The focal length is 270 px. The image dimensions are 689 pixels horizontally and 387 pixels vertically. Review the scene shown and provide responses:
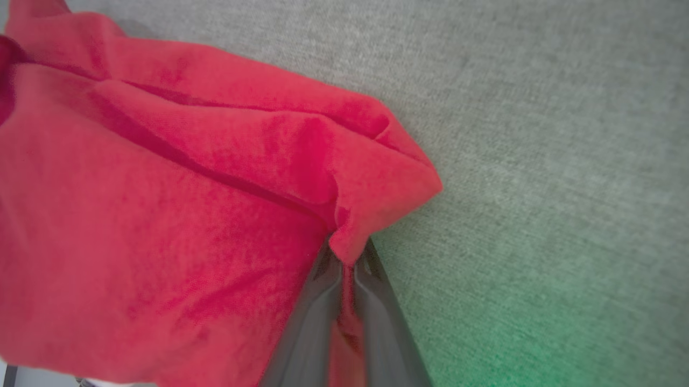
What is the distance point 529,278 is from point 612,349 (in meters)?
0.027

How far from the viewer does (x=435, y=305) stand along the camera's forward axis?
80mm

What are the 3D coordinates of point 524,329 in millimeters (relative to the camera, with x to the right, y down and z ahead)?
(50, 38, 73)

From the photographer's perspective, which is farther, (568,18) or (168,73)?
(168,73)

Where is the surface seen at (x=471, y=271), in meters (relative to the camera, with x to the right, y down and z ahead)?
(0.037, 0.023, 0.077)

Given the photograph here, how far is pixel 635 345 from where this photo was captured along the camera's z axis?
2.56 inches

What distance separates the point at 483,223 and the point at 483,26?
5.8 centimetres

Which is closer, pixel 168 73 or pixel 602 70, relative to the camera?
pixel 602 70

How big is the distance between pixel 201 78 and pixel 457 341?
12.8cm

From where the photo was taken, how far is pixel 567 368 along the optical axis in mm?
70

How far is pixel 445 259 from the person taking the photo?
80mm

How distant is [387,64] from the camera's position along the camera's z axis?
86 millimetres

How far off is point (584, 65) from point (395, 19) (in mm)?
55

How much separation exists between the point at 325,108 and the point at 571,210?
0.076 meters

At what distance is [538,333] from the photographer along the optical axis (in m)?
0.072

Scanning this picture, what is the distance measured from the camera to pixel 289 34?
0.319 feet

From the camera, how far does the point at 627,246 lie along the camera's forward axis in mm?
66

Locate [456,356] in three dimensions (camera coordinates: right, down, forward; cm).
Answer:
(3.4, 4.9, 7.9)

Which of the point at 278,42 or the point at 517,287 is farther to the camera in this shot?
the point at 278,42

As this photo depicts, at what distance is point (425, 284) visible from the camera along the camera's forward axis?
0.267 ft

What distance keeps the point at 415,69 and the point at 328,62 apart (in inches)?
1.17
